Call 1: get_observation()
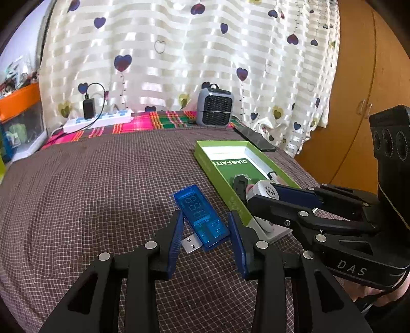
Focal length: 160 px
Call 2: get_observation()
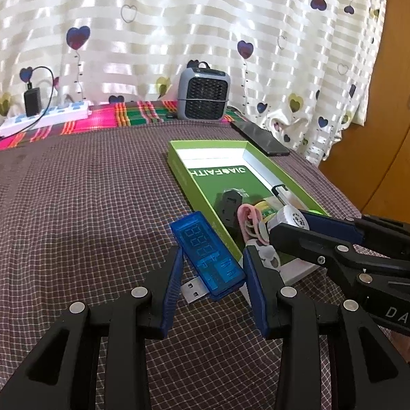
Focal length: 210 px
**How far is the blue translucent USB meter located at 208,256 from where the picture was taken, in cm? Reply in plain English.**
About 11.2 cm.

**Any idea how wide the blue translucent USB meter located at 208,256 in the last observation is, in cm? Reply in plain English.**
Approximately 2.1 cm.

